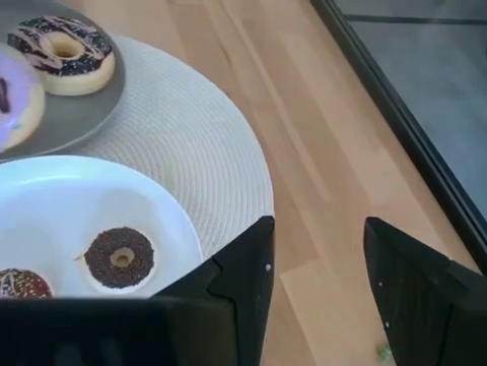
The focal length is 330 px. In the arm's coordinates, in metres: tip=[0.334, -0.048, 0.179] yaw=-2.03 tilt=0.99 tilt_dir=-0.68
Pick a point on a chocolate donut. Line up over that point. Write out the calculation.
Chocolate donut: pixel (120, 255)
Spot straight below the gripper: (226, 332)
Gap right in the picture ≈ -0.087 m
Gap up in the picture ≈ 0.042 m
Picture right, in the arm's axes = (cos(yaw), sin(yaw)) = (cos(-2.03), sin(-2.03)) = (-0.443, -0.896)
Picture up, in the arm's axes = (-sin(yaw), cos(yaw)) = (0.896, -0.443)
Move = gap right * picture right + gap up * picture up = -0.087 * (-0.443, -0.896) + 0.042 * (0.896, -0.443) = (0.076, 0.059) m
Target = tip + move = (0.334, -0.048) + (0.076, 0.059) = (0.410, 0.011) m
Length of the move = sqrt(0.076^2 + 0.059^2) = 0.096 m
Lined up before moving (within 0.02 m)? 0.096 >= 0.02, so no
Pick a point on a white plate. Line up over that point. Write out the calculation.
White plate: pixel (47, 201)
Spot straight below the gripper: (226, 332)
Gap right in the picture ≈ -0.152 m
Gap up in the picture ≈ 0.081 m
Picture right, in the arm's axes = (cos(yaw), sin(yaw)) = (cos(-2.03), sin(-2.03)) = (-0.443, -0.896)
Picture up, in the arm's axes = (-sin(yaw), cos(yaw)) = (0.896, -0.443)
Move = gap right * picture right + gap up * picture up = -0.152 * (-0.443, -0.896) + 0.081 * (0.896, -0.443) = (0.140, 0.100) m
Target = tip + move = (0.334, -0.048) + (0.140, 0.100) = (0.474, 0.052) m
Length of the move = sqrt(0.140^2 + 0.100^2) = 0.172 m
Lined up before moving (within 0.02 m)? 0.172 >= 0.02, so no
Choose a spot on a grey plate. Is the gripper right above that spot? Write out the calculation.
Grey plate: pixel (76, 115)
Spot straight below the gripper: (226, 332)
Gap right in the picture ≈ -0.157 m
Gap up in the picture ≈ 0.163 m
Picture right, in the arm's axes = (cos(yaw), sin(yaw)) = (cos(-2.03), sin(-2.03)) = (-0.443, -0.896)
Picture up, in the arm's axes = (-sin(yaw), cos(yaw)) = (0.896, -0.443)
Move = gap right * picture right + gap up * picture up = -0.157 * (-0.443, -0.896) + 0.163 * (0.896, -0.443) = (0.216, 0.068) m
Target = tip + move = (0.334, -0.048) + (0.216, 0.068) = (0.550, 0.020) m
Length of the move = sqrt(0.216^2 + 0.068^2) = 0.226 m
Lined up (within 0.02 m)? 0.226 >= 0.02, so no
